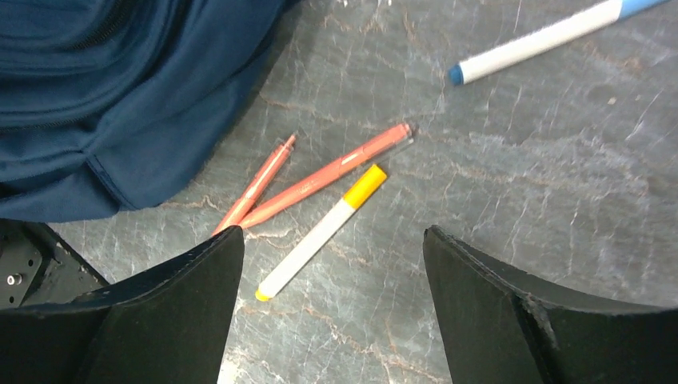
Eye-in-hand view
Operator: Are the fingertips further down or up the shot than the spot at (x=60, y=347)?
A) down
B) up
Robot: B
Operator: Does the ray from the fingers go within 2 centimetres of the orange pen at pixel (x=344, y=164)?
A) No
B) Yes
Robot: A
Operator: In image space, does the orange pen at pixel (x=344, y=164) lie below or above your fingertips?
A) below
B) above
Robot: B
